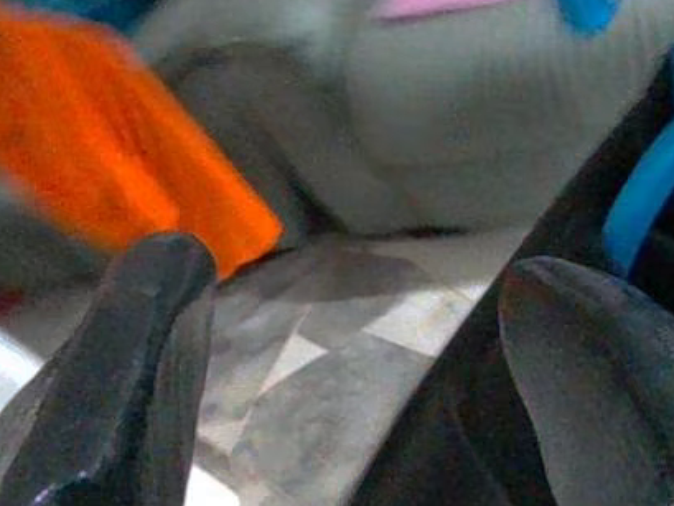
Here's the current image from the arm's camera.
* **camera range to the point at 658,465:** 2.5 inches
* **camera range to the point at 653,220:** 5.0 inches
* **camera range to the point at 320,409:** 40.0 inches
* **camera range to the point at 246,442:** 40.5 inches
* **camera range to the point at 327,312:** 44.9 inches
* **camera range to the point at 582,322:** 3.1 inches
